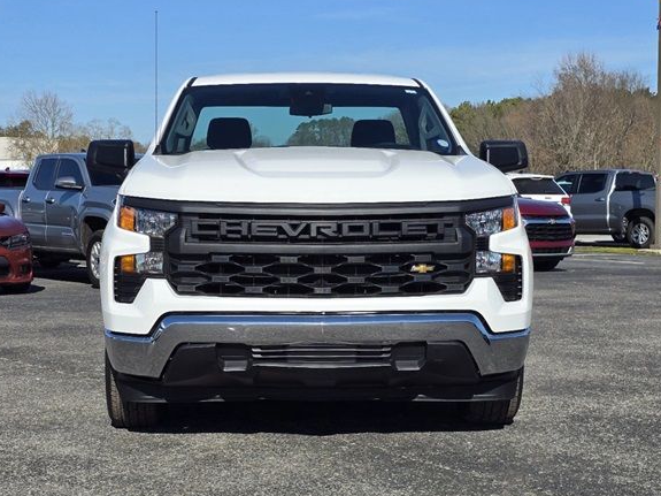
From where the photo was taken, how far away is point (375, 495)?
4.40 metres

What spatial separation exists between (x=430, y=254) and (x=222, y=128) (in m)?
2.08

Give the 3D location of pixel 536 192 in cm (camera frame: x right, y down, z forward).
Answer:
(367, -98, 1936)

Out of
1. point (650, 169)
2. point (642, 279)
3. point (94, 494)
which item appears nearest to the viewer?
point (94, 494)

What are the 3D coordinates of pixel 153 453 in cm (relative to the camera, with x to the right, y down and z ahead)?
(-83, 97, 507)

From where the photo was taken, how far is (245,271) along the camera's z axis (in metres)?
4.88

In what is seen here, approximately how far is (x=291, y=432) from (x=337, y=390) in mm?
622

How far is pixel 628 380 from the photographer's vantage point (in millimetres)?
7046

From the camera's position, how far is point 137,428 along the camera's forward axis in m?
5.56

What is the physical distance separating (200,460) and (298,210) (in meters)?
1.23

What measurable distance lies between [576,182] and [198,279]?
22.2 metres

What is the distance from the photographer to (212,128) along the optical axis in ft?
21.5

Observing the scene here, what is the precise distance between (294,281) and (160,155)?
1.63m

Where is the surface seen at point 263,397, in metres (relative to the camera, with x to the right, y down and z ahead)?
(-0.31, 0.70, 5.05)

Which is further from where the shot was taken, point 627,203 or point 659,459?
point 627,203

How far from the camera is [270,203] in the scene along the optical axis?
487cm

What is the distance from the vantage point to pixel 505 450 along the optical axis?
16.9ft

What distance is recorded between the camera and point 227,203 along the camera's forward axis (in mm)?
4885

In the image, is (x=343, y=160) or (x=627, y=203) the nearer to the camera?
(x=343, y=160)

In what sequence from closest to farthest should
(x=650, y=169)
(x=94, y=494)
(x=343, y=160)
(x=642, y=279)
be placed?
(x=94, y=494), (x=343, y=160), (x=642, y=279), (x=650, y=169)

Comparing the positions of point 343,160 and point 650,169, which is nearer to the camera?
point 343,160

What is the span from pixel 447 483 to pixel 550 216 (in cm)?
1237

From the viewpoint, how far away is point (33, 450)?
5146mm
